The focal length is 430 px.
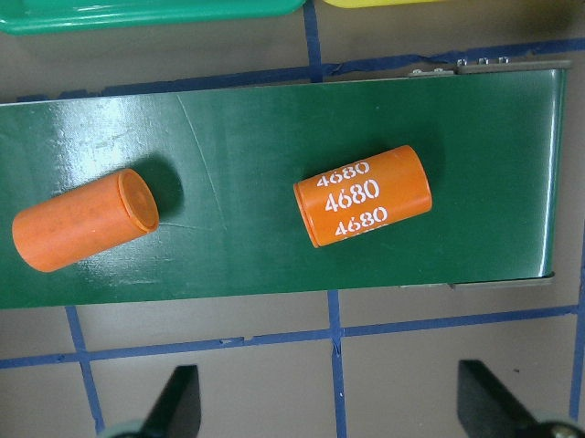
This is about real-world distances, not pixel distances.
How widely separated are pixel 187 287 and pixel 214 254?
3.4 centimetres

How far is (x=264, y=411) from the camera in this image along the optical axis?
0.430 meters

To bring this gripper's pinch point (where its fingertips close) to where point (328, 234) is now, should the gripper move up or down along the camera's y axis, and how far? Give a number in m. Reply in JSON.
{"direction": "up", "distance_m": 0.047}

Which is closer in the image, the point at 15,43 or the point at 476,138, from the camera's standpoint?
the point at 476,138

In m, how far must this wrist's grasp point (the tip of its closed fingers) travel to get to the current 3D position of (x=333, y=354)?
0.266

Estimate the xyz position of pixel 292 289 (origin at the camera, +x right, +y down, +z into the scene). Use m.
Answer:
(-0.002, 0.053, 0.321)

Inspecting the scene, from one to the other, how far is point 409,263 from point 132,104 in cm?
22.8

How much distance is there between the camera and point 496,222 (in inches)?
12.24

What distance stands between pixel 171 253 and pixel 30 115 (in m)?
0.135

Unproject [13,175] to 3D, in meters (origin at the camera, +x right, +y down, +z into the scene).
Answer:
(-0.202, -0.031, 0.303)

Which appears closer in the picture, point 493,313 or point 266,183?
point 266,183

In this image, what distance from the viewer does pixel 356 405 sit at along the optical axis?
43.0 centimetres

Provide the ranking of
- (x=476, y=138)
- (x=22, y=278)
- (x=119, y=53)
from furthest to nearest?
(x=119, y=53) > (x=22, y=278) > (x=476, y=138)

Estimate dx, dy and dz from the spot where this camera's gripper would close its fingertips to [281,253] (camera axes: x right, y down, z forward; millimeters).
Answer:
(-21, -32, 155)

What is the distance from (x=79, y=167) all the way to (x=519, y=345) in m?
0.421

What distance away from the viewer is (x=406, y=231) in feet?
1.024

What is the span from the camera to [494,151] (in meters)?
0.299

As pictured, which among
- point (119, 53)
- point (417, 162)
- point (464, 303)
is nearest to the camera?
point (417, 162)

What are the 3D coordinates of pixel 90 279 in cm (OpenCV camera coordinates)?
(-15.4, 4.6, 32.1)

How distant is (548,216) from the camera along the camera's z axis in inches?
12.24

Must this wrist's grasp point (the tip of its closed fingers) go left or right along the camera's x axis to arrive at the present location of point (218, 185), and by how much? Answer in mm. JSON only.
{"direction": "left", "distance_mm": 66}

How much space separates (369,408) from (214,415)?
0.158m

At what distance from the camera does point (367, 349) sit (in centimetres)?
41.4

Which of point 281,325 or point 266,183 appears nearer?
point 266,183

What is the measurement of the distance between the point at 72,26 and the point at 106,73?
42 mm

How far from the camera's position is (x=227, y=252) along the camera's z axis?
0.315 m

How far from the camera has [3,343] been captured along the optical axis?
16.05 inches
